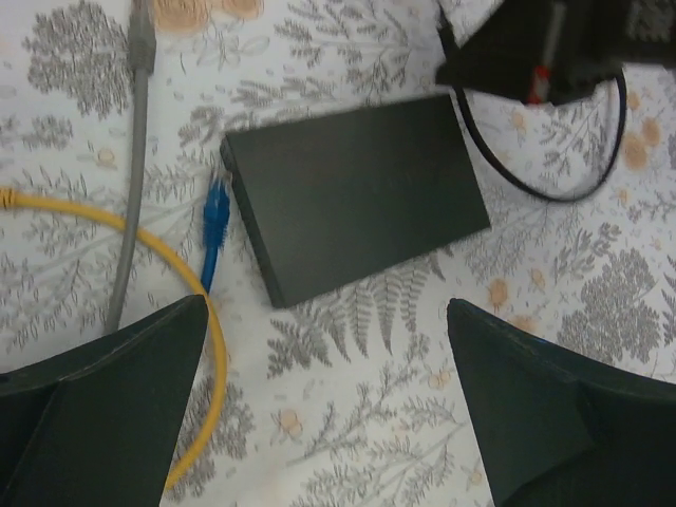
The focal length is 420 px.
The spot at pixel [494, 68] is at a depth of 25.2 centimeters.
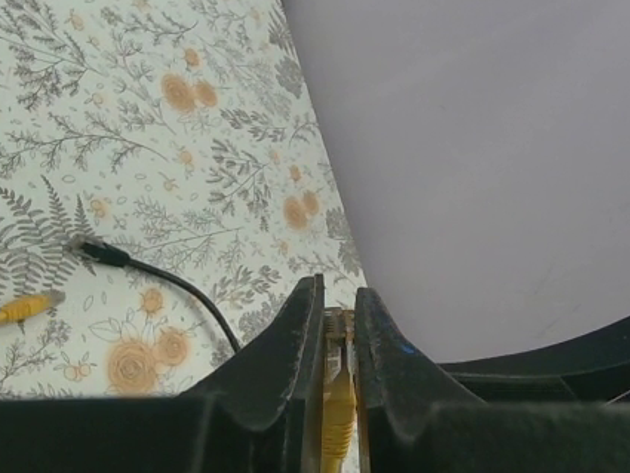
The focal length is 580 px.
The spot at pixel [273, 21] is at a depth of 74.7 centimeters.
